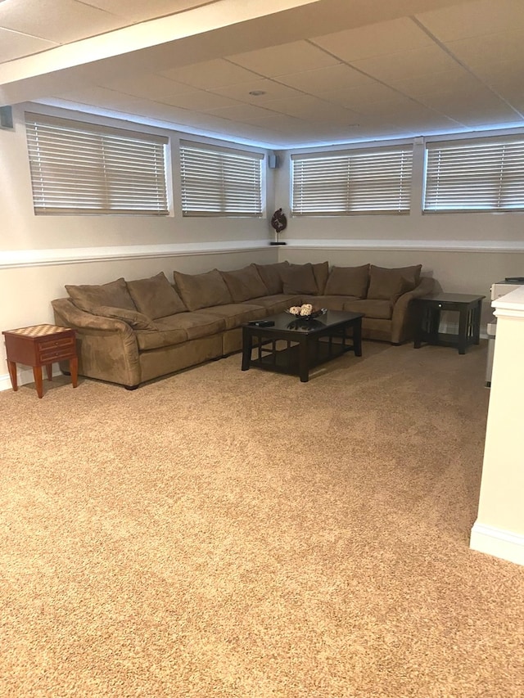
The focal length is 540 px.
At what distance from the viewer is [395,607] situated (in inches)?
76.5

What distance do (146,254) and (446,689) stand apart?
15.7ft

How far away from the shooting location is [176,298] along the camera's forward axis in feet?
18.1

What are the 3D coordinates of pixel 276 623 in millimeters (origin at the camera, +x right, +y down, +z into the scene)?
(49, 948, 1866)

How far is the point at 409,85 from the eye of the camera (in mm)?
3998

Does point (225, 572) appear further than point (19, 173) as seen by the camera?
No

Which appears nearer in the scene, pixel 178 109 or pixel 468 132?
pixel 178 109

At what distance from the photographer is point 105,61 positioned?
302 cm

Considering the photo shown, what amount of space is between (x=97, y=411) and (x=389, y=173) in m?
4.66

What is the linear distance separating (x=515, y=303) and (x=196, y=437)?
2.10m

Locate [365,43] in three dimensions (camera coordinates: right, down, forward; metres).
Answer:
(0.59, -1.75, 3.11)

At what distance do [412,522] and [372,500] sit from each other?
0.24 metres

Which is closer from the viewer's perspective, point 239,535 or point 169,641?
point 169,641

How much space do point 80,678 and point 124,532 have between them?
0.81 meters

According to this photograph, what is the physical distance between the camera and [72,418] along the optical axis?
381 centimetres

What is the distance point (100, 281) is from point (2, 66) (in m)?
2.06

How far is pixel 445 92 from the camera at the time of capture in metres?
4.19

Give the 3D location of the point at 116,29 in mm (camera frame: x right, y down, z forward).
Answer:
(-771, -1699, 2875)

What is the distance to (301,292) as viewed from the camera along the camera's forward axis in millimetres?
6922

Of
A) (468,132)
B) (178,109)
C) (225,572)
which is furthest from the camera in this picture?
(468,132)

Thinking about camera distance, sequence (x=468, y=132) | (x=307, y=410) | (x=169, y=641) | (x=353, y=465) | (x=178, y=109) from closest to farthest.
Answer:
(x=169, y=641) < (x=353, y=465) < (x=307, y=410) < (x=178, y=109) < (x=468, y=132)

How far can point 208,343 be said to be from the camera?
5.11 m

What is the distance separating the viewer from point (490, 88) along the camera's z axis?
4.08 metres
